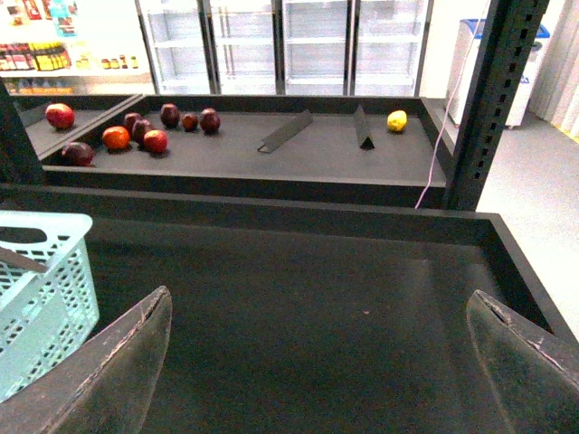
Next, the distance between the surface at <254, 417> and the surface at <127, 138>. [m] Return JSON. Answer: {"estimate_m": 1.079}
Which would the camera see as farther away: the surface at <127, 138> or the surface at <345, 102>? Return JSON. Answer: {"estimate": "surface at <345, 102>"}
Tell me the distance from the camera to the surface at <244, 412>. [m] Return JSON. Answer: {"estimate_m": 0.482}
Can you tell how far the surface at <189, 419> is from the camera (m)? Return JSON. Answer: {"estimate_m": 0.474}
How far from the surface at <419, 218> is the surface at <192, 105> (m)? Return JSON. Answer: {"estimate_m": 1.173}
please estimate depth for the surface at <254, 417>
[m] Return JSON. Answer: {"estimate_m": 0.476}
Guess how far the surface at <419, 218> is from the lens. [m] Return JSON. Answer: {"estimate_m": 0.750}
